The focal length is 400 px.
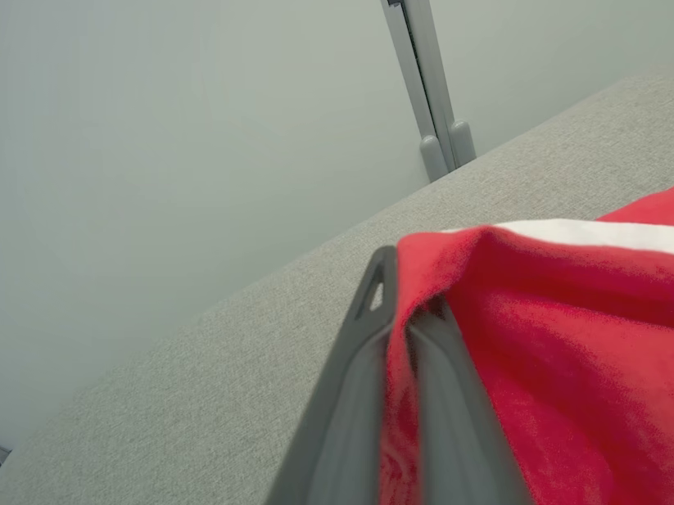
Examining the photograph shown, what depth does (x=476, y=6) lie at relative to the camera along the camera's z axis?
0.63 m

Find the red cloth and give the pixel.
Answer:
(641, 368)

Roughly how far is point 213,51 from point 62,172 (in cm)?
26.8

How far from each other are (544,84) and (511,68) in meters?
0.10

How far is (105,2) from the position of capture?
50.5cm

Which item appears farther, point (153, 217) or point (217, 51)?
point (153, 217)

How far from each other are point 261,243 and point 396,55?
40.0 cm

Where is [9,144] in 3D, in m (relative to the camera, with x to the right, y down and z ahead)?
(-0.425, -0.141, 0.552)

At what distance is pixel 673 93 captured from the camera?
347 millimetres

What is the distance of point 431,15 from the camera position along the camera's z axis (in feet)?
2.03

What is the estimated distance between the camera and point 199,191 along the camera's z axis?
0.66 metres

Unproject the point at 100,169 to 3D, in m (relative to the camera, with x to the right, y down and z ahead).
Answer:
(-0.334, -0.119, 0.601)

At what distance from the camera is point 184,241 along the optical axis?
2.283 feet

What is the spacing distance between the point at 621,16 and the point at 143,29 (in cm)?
86.5

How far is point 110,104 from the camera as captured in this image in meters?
0.56

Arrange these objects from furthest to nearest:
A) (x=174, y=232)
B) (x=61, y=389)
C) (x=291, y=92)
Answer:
(x=61, y=389) → (x=174, y=232) → (x=291, y=92)

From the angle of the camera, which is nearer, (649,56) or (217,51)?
(217,51)

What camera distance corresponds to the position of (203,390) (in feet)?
1.01
